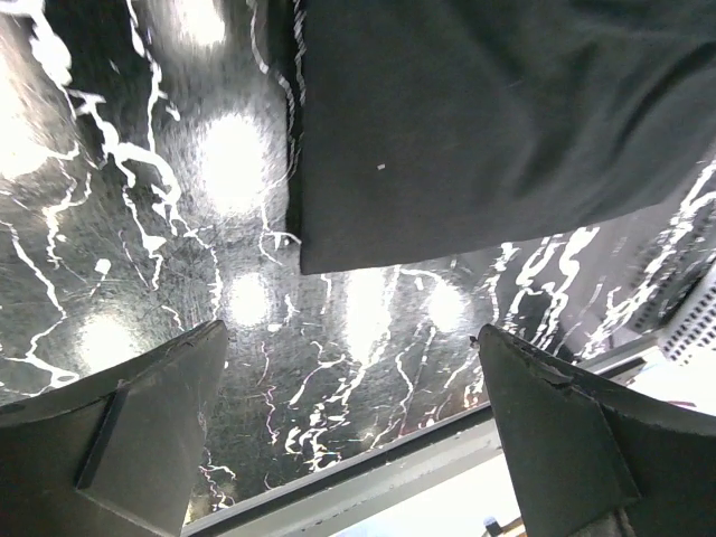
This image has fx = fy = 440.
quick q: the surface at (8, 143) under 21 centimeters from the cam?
yes

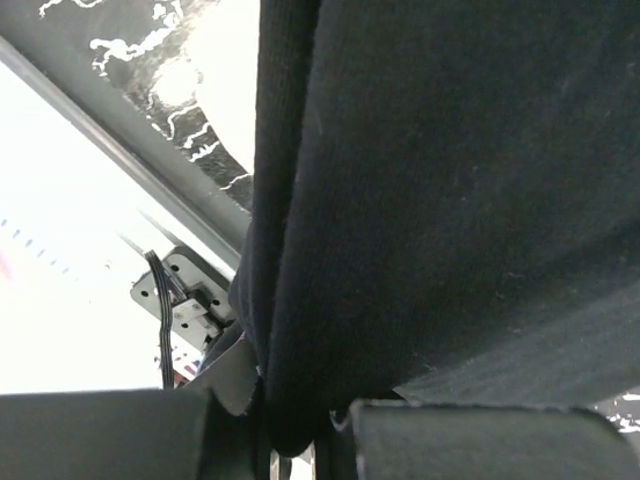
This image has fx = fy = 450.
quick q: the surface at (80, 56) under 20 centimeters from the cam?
no

